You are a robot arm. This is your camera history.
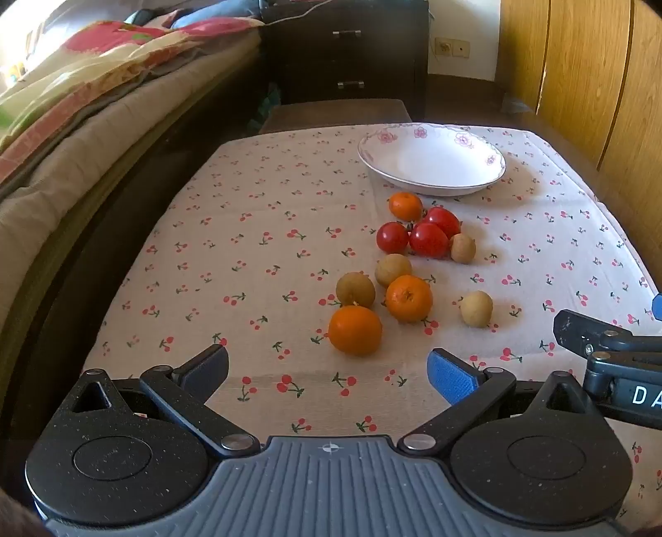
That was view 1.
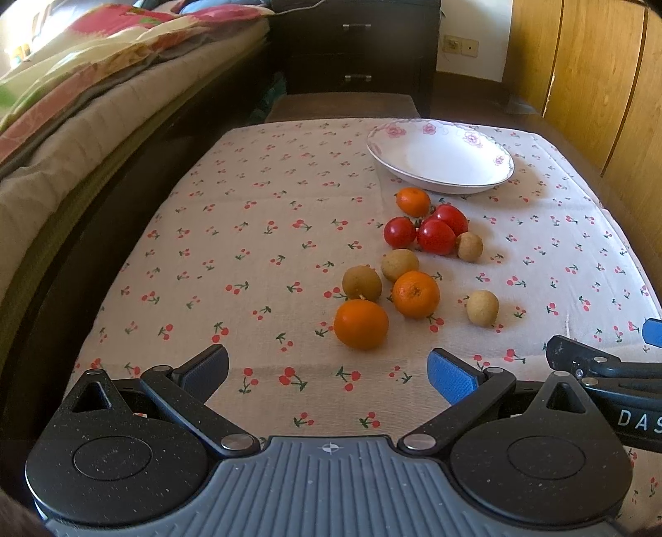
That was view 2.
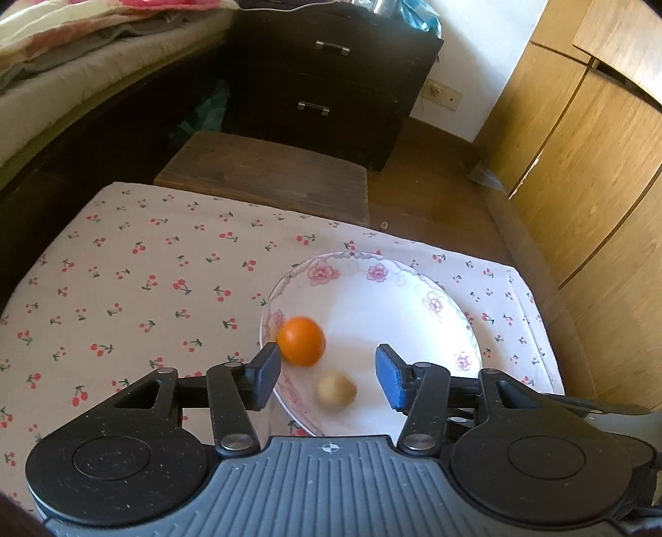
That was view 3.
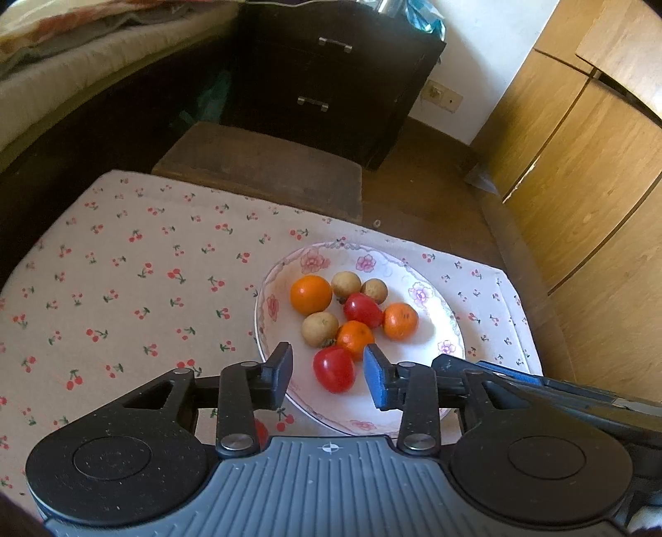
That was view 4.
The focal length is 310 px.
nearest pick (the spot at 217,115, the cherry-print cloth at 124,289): The cherry-print cloth at 124,289.
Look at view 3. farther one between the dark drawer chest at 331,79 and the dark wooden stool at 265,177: The dark drawer chest.
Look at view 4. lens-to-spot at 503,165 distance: 983 millimetres.
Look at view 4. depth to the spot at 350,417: 208 millimetres.
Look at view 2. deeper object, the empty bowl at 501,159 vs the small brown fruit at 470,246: The empty bowl.
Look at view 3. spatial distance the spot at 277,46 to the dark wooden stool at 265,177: 572 millimetres.
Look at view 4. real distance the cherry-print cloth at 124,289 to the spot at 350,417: 208 millimetres.
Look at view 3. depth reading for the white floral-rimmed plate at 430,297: 286 millimetres.
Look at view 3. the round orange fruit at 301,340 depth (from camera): 205 millimetres.
